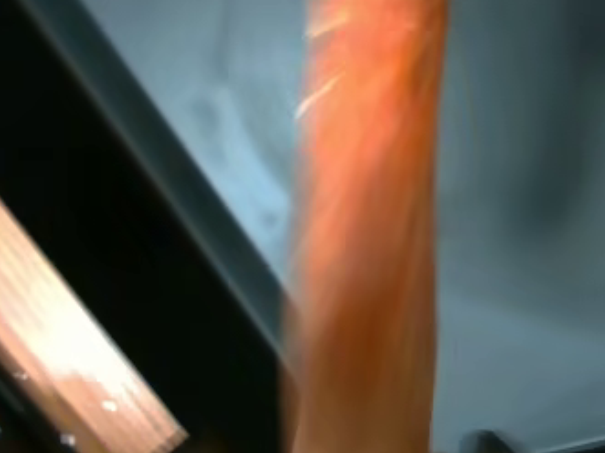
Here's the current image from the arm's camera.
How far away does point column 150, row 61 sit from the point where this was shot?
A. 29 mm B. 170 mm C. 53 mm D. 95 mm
B
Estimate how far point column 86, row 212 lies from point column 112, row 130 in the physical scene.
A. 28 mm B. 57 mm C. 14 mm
A
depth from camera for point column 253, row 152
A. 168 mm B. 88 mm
A
